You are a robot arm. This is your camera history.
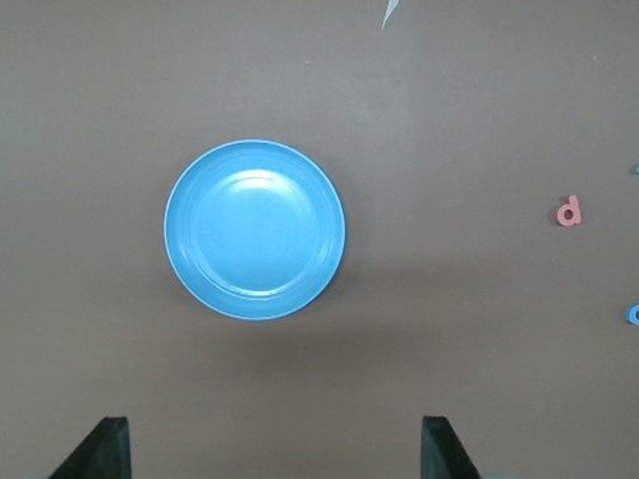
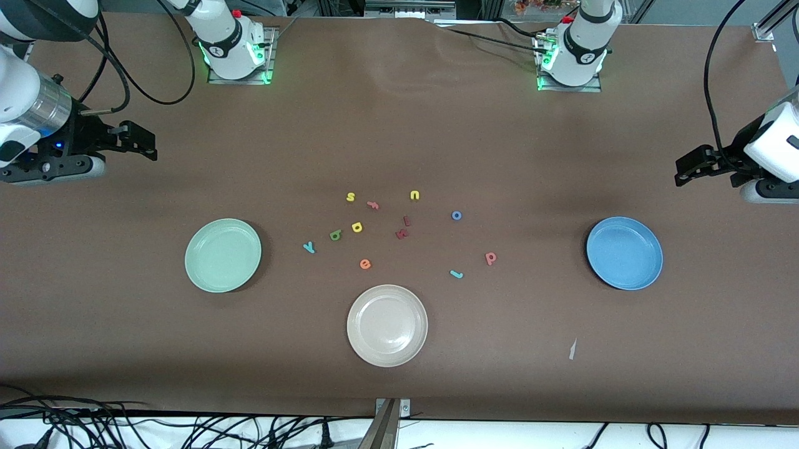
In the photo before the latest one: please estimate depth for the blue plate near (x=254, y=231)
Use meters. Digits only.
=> 0.556
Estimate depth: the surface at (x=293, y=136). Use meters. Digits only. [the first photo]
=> 0.548
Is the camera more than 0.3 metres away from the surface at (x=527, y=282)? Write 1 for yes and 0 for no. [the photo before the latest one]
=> 1
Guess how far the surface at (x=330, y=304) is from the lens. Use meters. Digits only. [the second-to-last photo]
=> 0.572
